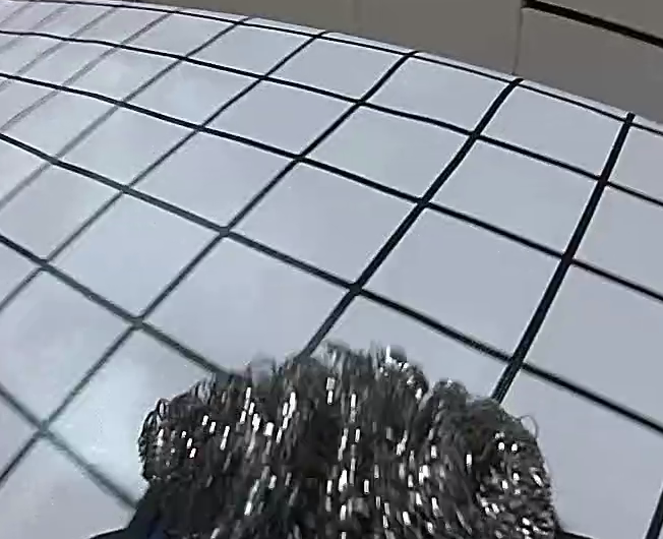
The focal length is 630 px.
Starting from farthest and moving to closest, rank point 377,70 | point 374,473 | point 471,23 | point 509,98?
point 471,23 > point 377,70 > point 509,98 > point 374,473

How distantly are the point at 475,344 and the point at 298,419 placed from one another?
6.6 centimetres

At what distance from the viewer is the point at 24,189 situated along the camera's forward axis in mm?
212

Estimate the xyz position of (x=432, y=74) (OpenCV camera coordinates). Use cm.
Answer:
(3.9, -7.7, 23.5)

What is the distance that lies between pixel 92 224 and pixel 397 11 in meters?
1.41

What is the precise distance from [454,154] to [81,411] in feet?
0.45

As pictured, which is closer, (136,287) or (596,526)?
(596,526)

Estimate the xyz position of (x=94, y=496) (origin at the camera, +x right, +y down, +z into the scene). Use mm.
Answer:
(-55, 52, 130)

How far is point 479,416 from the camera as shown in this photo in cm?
10.0

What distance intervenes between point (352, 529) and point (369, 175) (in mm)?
128

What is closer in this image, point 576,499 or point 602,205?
point 576,499

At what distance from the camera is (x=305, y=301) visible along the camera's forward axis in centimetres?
16.3

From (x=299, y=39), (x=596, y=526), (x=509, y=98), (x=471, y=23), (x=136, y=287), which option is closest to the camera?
(x=596, y=526)

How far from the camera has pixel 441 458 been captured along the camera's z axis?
0.09 metres

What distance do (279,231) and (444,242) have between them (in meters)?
0.05

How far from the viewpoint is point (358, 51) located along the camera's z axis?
25.4 centimetres

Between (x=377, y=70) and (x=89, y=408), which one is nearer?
(x=89, y=408)

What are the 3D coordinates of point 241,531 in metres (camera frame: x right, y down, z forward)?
(-0.014, 0.040, 0.090)

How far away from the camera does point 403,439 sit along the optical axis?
9.4 cm

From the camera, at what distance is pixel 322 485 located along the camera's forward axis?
3.59 inches

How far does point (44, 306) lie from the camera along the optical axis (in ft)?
0.56

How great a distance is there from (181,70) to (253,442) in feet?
0.67

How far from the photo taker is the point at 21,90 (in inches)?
10.61
